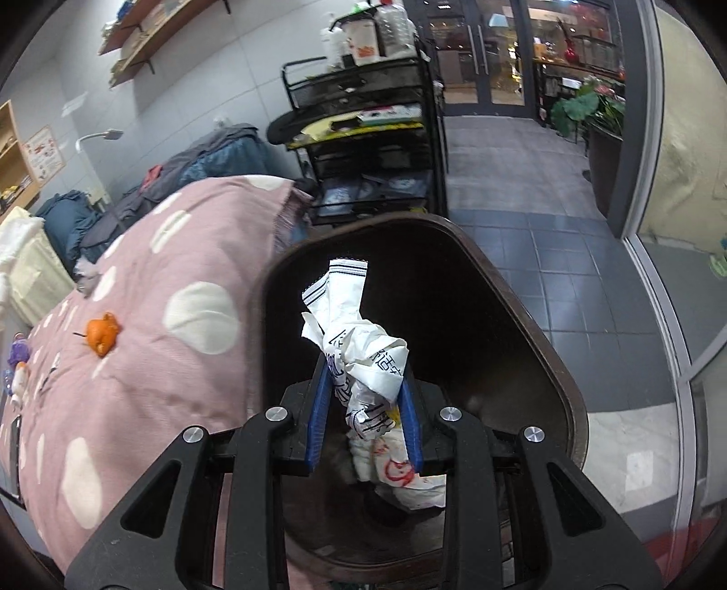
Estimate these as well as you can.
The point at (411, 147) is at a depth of 64.8 cm.
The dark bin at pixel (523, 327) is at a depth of 17.4 cm.
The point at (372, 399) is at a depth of 10.7 cm.
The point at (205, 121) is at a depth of 114.9 cm.
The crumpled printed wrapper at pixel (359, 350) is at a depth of 11.1 cm.
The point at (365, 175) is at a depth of 76.0 cm.
